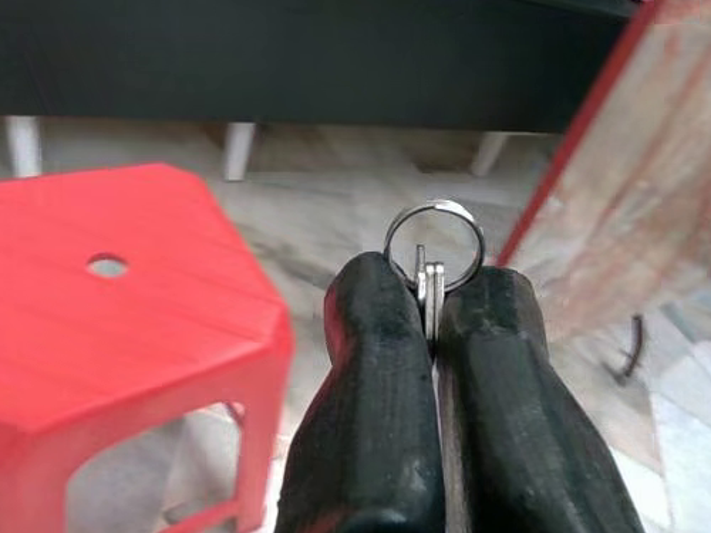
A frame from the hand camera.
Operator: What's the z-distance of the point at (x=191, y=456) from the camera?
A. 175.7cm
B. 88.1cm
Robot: B. 88.1cm
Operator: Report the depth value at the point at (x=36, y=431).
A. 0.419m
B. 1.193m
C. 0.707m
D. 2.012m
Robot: A. 0.419m
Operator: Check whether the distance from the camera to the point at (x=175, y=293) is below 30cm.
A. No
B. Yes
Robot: A. No
